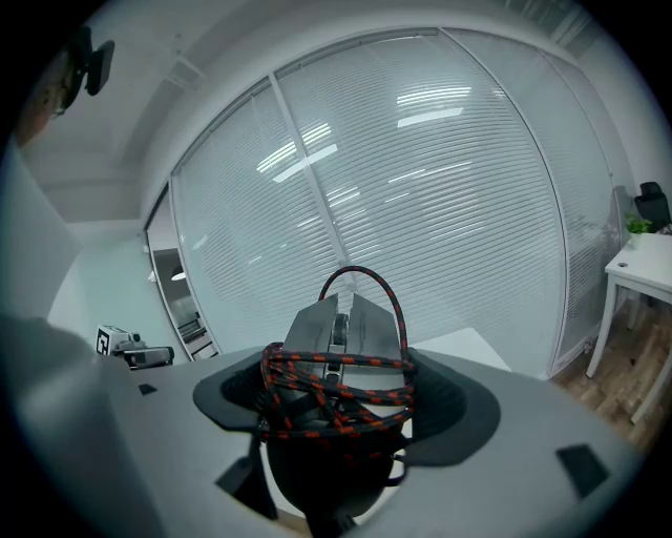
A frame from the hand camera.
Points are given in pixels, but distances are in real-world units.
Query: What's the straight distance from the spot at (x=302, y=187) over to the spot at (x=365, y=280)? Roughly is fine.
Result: 49 cm
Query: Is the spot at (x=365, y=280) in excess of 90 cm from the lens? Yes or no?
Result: No
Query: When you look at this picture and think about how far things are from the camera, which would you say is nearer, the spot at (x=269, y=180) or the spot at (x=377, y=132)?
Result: The spot at (x=377, y=132)
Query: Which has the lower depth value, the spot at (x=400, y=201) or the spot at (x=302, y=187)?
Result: The spot at (x=400, y=201)
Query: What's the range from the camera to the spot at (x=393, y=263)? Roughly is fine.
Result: 61 cm
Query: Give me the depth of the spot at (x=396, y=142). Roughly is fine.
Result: 52 cm
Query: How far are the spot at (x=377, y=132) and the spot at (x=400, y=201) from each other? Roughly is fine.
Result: 31 cm
